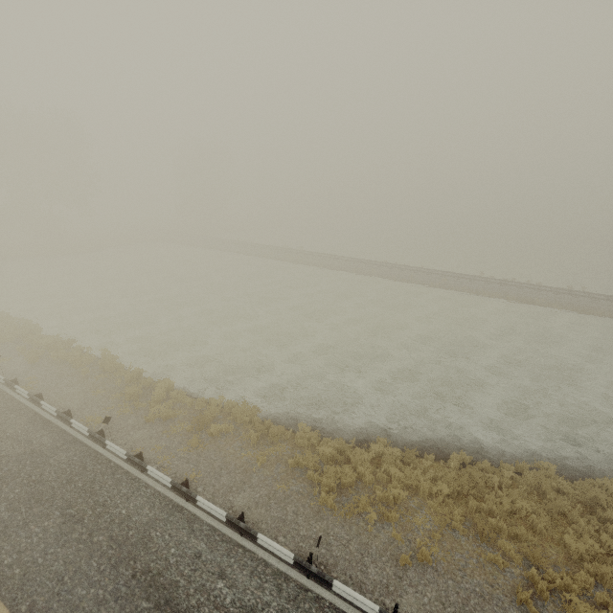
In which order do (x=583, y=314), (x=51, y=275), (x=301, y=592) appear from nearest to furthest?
1. (x=301, y=592)
2. (x=583, y=314)
3. (x=51, y=275)

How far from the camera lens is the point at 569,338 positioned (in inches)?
869

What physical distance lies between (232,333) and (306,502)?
43.9 ft

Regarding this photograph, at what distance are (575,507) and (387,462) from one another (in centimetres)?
586

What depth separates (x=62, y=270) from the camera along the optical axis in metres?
33.0

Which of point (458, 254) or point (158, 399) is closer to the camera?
point (158, 399)

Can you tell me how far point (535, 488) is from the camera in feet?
33.3

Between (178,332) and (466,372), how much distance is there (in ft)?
59.8

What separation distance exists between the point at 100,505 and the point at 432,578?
9202 millimetres

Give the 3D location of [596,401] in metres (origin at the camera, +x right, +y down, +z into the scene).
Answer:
(14.43, 4.75, 15.27)

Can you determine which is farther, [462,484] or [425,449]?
[425,449]

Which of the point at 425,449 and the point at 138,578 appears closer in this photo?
the point at 138,578

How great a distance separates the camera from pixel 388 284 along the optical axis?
33531 millimetres

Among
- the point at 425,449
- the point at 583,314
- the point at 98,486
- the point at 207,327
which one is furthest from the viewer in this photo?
the point at 583,314

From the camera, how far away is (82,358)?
15.7m

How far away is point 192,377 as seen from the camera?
52.0 ft

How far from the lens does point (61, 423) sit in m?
11.7

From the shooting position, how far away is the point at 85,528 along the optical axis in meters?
8.18
